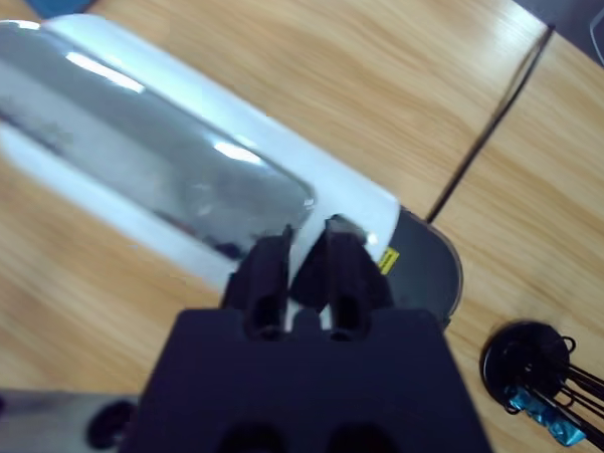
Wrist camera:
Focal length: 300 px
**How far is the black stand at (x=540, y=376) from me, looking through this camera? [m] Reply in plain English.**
From where the picture was taken, the black stand at (x=540, y=376) is about 0.334 metres away.

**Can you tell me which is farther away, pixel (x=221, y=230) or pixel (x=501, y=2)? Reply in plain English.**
Of pixel (x=221, y=230) and pixel (x=501, y=2), the one sitting further away is pixel (x=501, y=2).

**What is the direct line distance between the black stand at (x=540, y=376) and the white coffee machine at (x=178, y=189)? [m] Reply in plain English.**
The distance separating the black stand at (x=540, y=376) and the white coffee machine at (x=178, y=189) is roughly 0.435 metres.

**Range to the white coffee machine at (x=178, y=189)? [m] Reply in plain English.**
The camera depth at the white coffee machine at (x=178, y=189) is 0.137 metres.

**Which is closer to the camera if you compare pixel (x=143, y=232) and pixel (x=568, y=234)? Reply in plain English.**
Of pixel (x=143, y=232) and pixel (x=568, y=234), the lower depth value goes to pixel (x=143, y=232).

